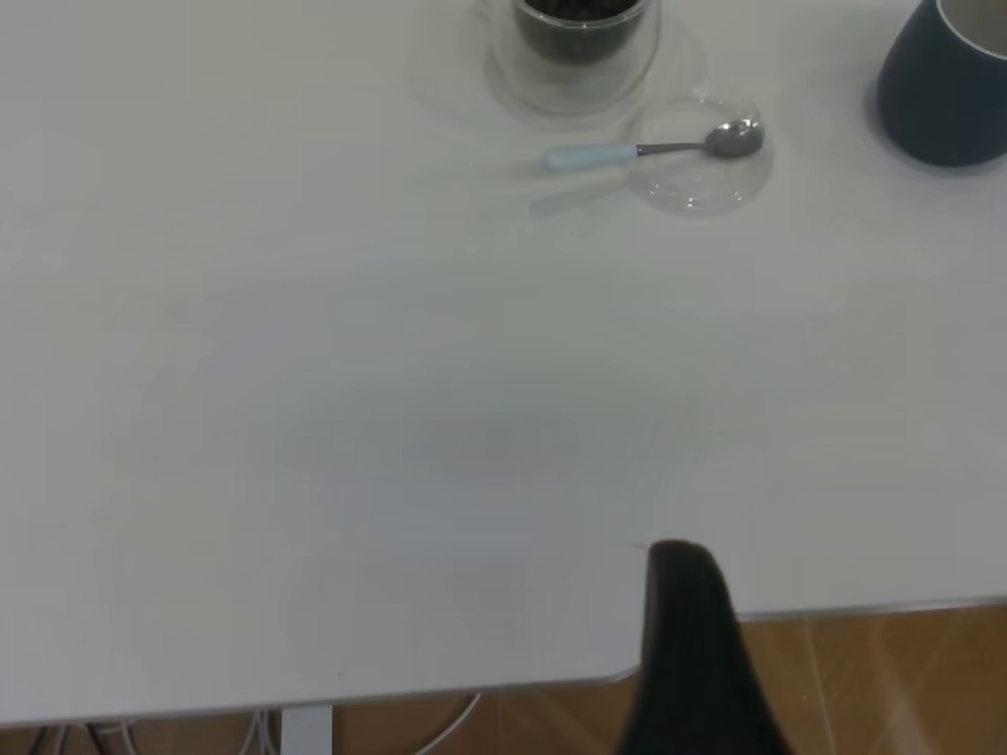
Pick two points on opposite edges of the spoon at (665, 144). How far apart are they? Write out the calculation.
Actual size ≈ 13.1 cm
Edges: (547, 153), (764, 137)
Apparent size = √((764 − 547)² + (153 − 137)²) = 218 px
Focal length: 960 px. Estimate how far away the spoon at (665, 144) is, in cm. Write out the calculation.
Distance = focal length × actual size ÷ apparent size = 960 × 13.1 ÷ 218 = 57.7 cm
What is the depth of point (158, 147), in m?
0.578
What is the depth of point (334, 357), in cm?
52.1
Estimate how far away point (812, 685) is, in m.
1.207
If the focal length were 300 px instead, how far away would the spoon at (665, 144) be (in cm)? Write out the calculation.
Distance = focal length × actual size ÷ apparent size = 300 × 13.1 ÷ 218 = 18.0 cm
